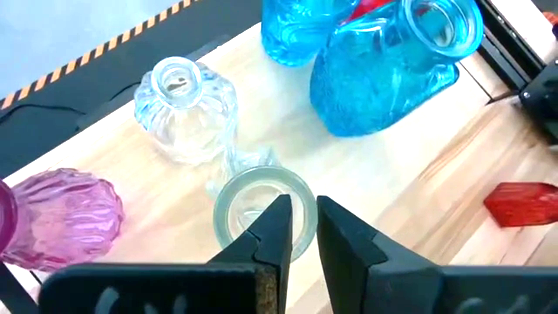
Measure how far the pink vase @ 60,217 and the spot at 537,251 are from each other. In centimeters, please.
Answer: 61.0
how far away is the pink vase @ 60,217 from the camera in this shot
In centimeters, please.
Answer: 14.1
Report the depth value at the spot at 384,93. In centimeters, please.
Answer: 16.6
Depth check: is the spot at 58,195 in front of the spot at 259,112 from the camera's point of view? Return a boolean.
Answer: true
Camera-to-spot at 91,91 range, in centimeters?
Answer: 114.0
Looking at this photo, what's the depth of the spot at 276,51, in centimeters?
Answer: 23.9
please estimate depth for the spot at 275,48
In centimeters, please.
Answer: 23.6
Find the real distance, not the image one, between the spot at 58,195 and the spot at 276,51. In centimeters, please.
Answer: 18.3
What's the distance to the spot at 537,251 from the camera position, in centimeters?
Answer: 44.2
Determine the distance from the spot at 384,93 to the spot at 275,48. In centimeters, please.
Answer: 11.0
